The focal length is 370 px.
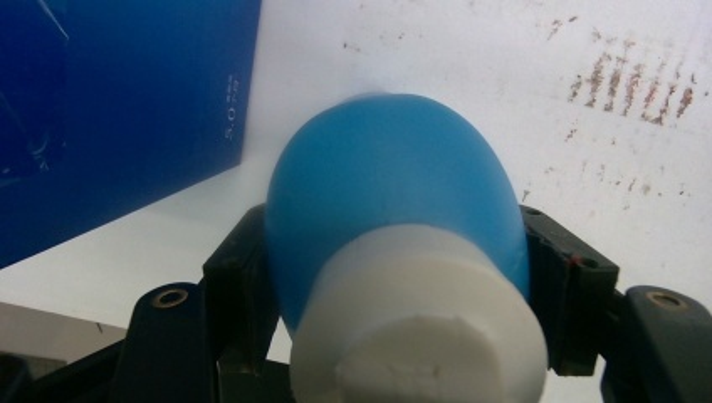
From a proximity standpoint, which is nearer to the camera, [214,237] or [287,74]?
[287,74]

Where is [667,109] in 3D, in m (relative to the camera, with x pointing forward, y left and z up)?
(0.218, -0.187, 0.056)

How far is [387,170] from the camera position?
76mm

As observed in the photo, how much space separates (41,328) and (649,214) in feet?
1.416

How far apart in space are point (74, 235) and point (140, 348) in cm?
6.1

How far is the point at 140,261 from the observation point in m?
0.250

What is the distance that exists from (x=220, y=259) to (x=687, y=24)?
0.277m

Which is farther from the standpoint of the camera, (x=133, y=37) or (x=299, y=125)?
(x=299, y=125)

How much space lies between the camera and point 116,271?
0.827 feet

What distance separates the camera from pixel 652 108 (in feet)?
0.713

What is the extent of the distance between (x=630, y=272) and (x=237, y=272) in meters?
0.273

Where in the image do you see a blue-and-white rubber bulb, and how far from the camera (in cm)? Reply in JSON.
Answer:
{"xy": [395, 193], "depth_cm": 7.3}

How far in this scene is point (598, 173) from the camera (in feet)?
0.746

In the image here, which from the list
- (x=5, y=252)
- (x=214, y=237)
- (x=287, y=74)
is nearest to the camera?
(x=5, y=252)

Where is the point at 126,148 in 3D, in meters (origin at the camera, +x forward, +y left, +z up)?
(0.113, 0.072, 0.017)

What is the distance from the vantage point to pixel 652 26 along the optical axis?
0.207 meters

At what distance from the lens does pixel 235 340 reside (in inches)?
2.99

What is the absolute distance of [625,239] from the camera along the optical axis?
23.8 cm
